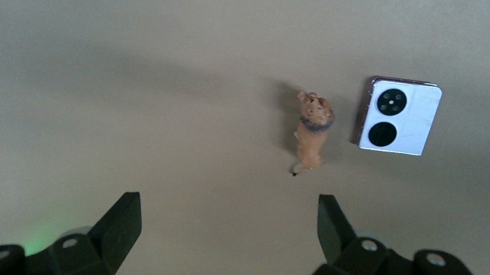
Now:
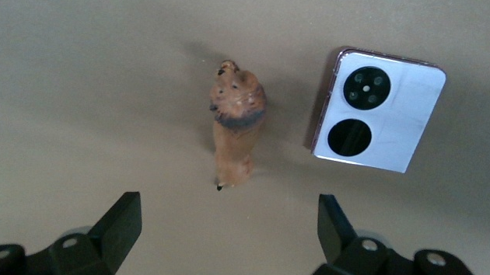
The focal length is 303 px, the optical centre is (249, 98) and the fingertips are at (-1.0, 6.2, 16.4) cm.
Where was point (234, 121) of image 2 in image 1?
[319, 127]
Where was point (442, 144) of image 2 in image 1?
[445, 133]
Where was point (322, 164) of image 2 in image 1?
[365, 153]
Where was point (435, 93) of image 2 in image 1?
[435, 102]
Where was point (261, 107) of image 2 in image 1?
[332, 118]
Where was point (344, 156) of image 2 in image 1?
[379, 146]
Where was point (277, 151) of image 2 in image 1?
[333, 146]
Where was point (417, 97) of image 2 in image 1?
[424, 105]
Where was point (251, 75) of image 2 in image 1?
[325, 100]
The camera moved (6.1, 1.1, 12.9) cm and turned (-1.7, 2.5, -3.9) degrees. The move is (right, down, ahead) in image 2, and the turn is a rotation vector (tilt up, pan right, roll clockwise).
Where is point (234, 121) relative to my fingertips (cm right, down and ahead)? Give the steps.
In image 1: (319, 127)
Lens distortion: small
Corrected for the turn = (319, 127) rotated by (1.7, -2.5, 3.9) degrees = (303, 122)
Disparity in x = 303 - 234 = 69 px
Pixels from centre = 303 - 249 = 54 px
Depth = (focal length · move right - pixels from centre · move ahead) / disparity = (303 · 6.1 - 54 · 12.9) / 69 = (1848.3 - 696.6) / 69 = 1151.7 / 69 = 16.7 cm
Right of the camera = (x - centre x) · depth / focal length = (234 - 249) · 16.7 / 303 = -0.8 cm
Down from the camera = (y - centre y) · depth / focal length = (121 - 98) · 16.7 / 303 = 1.3 cm
Offset = (right, down, depth) - fingertips = (-0.8, 1.3, 16.7) - (-1.0, 6.2, 16.4) = (0.2, -4.9, 0.3) cm
Between the fingers? no
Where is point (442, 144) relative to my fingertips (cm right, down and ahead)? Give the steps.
In image 1: (445, 133)
Lens distortion: small, but the shift is too small to rely on once the turn is undone
Depth ≈ 23.7 cm
Right of the camera ≈ 15.3 cm
Down from the camera ≈ 3.7 cm
Offset = (right, down, depth) - fingertips = (15.3, 3.7, 23.7) - (-1.0, 6.2, 16.4) = (16.3, -2.5, 7.3) cm
Between the fingers? no
